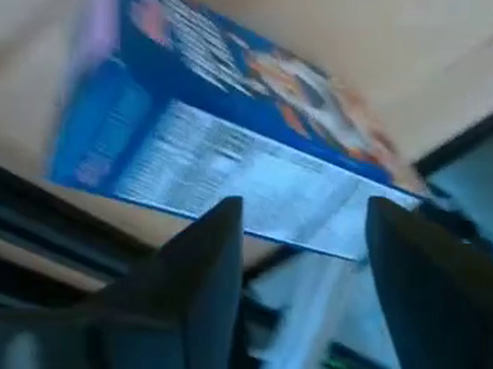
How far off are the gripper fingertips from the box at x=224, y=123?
3.4cm.
